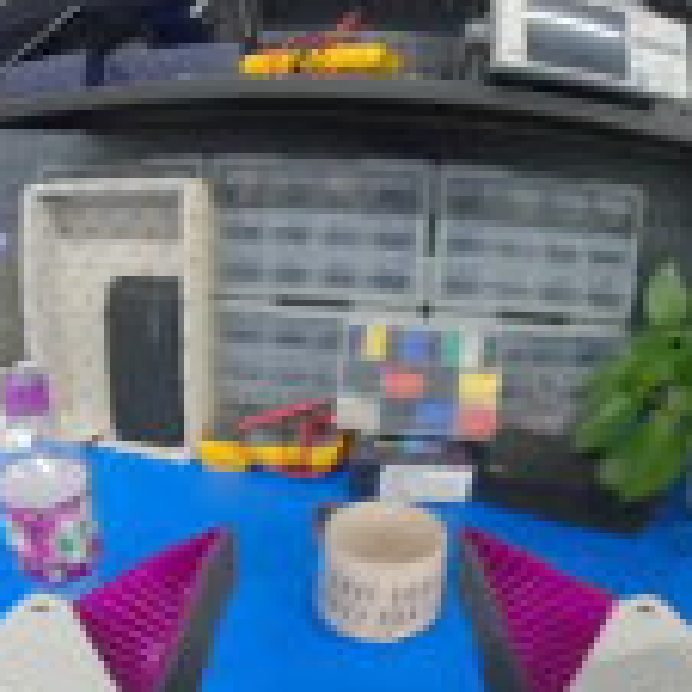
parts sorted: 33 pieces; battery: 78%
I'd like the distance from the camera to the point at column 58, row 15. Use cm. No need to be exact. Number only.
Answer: 69
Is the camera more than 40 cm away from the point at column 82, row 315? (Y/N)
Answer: Y
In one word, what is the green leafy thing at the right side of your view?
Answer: Plant
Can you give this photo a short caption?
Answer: A gripper reaches toward a mug on a blue work surface, with storage drawers and a leafy plant behind it.
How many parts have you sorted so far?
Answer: You told me I've sorted 33 pieces so far.
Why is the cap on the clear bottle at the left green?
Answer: The cap on that bottle is actually purple, not green.
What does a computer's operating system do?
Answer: Manages hardware and runs programs
